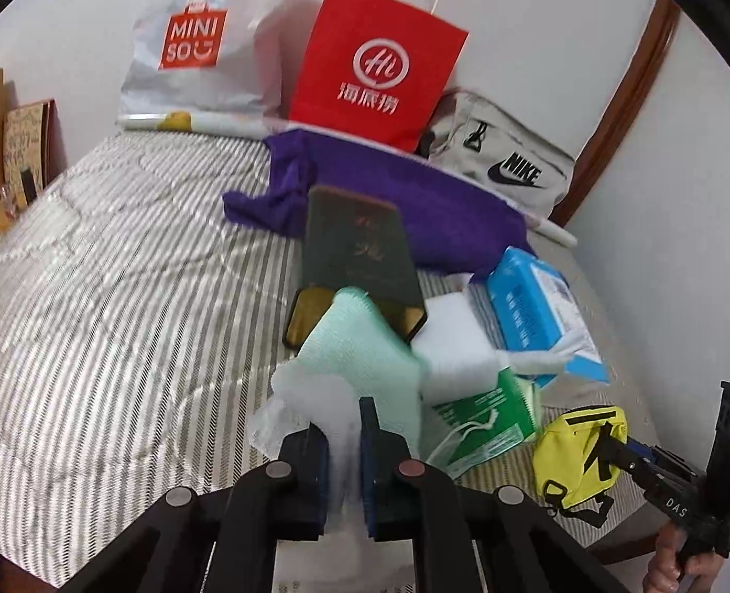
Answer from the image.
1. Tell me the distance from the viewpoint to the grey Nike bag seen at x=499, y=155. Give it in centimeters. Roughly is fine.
approx. 51 centimeters
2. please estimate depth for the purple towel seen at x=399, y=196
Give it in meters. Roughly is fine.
approx. 0.42 meters
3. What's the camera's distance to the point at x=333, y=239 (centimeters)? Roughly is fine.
approx. 20 centimeters
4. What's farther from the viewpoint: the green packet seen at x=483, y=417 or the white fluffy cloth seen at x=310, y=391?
the green packet
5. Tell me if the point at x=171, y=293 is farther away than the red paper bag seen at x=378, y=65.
no
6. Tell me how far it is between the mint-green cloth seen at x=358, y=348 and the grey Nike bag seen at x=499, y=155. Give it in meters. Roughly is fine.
approx. 0.52 meters
